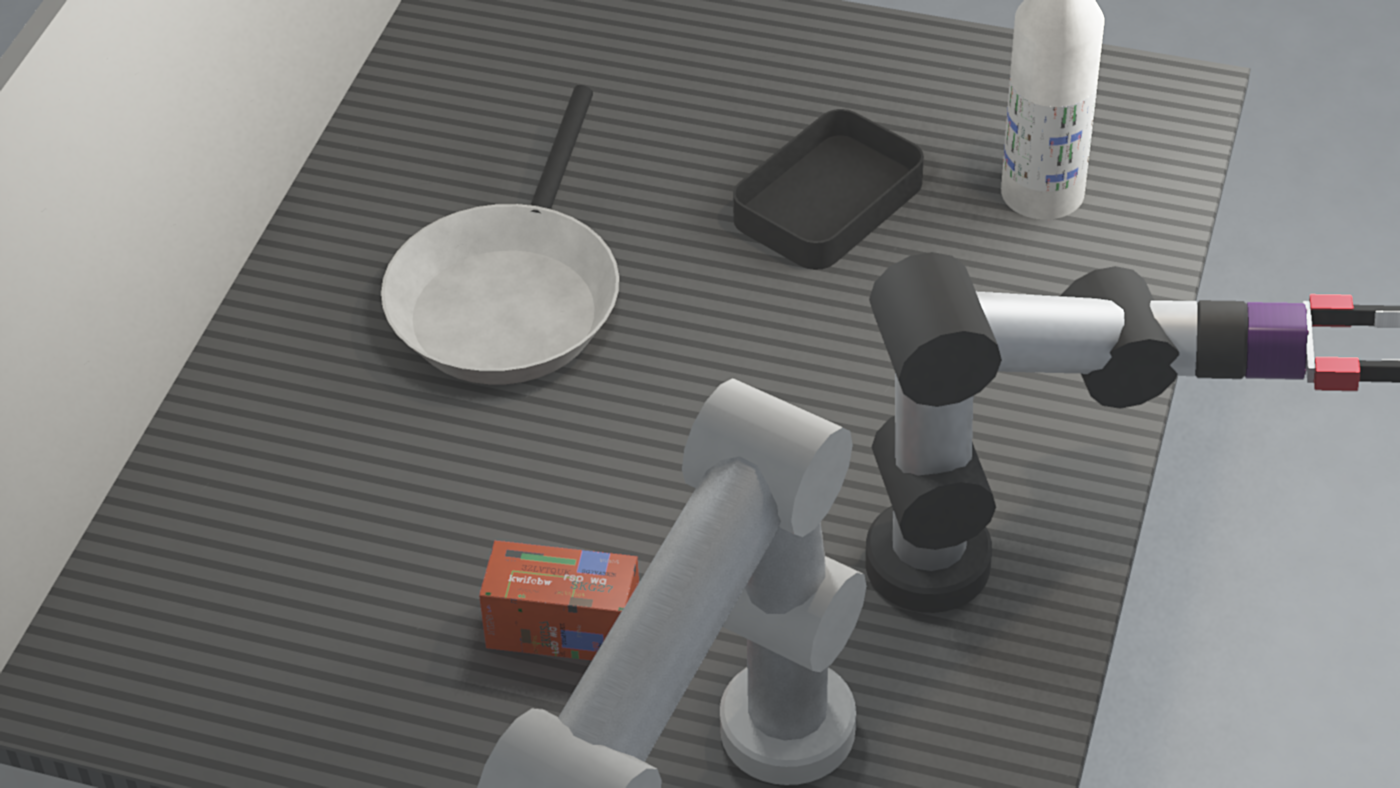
Input: I want to know how far the spot at pixel (141, 37) is from the camera.
Output: ~7.9 feet
Input: I want to know how far the pan at (505, 281) is from the camera.
Output: ~8.9 feet
Input: I want to know how far the tray at (828, 188) is from the camera.
Output: ~9.2 feet
